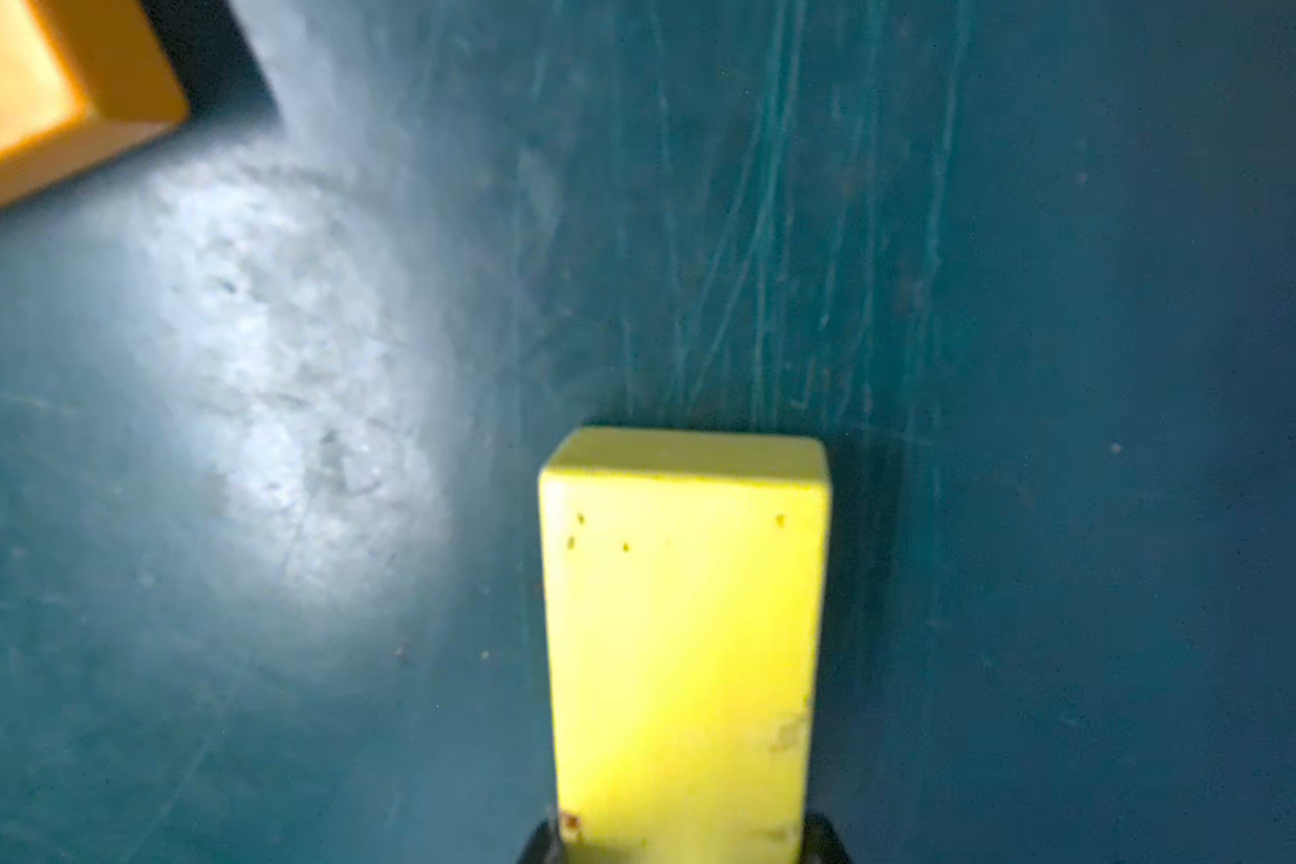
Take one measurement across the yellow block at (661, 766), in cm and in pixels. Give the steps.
Real size ~ 2.8 cm
Edge pixels: (556, 758), (805, 778)
Apparent size = sqrt((805 - 556)**2 + (778 - 758)**2) = 250 px
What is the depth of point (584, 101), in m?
0.074
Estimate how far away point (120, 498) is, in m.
0.092
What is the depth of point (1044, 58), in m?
0.071
